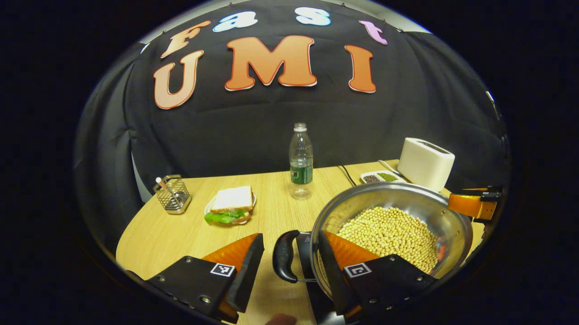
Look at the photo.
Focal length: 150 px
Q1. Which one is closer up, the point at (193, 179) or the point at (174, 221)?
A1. The point at (174, 221).

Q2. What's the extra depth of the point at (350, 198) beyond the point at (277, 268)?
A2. Roughly 4 in.

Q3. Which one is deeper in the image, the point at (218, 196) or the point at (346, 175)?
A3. The point at (346, 175).

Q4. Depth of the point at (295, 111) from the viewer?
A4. Roughly 22 in.

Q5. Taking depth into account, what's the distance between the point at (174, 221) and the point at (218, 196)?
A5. Roughly 7 in.

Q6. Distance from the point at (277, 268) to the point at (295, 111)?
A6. Roughly 23 in.

